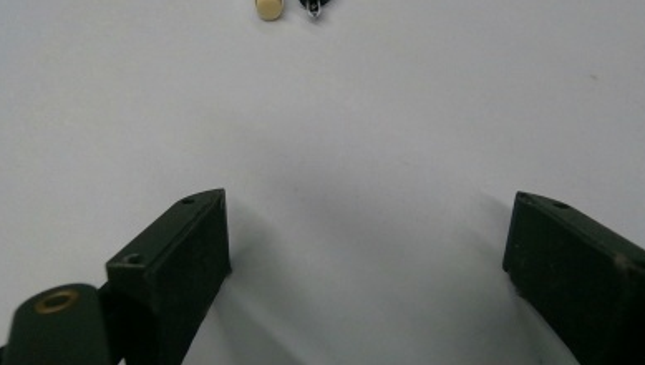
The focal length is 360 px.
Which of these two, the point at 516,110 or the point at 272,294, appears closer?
the point at 272,294

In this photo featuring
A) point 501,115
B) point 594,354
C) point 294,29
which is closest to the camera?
point 594,354

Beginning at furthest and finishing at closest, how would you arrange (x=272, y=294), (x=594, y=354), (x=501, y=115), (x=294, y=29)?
(x=294, y=29), (x=501, y=115), (x=272, y=294), (x=594, y=354)

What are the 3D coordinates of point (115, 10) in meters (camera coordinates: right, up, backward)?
(-0.091, 0.076, -0.160)

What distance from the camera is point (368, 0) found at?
16.0 cm

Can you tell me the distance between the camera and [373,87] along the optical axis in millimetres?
135

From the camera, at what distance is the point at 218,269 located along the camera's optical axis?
3.71 inches

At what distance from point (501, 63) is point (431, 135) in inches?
1.87

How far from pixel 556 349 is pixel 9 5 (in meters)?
0.24

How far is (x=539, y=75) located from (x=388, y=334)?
114 mm

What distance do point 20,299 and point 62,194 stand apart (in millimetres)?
32

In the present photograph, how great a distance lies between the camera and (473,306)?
9.7 centimetres

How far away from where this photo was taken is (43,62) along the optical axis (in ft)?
0.48

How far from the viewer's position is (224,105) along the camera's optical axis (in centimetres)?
13.2

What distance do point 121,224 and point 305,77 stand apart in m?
0.08

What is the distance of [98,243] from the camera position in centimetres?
10.8

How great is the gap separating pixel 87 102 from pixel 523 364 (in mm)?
164

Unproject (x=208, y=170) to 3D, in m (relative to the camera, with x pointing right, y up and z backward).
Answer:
(-0.037, 0.004, -0.119)

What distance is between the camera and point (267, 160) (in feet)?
0.40

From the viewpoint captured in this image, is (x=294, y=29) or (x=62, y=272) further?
(x=294, y=29)

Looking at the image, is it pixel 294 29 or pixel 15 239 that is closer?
pixel 15 239

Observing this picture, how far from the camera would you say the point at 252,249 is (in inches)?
4.17

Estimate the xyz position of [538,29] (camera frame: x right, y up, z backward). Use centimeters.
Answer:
(9.2, 6.5, -15.0)
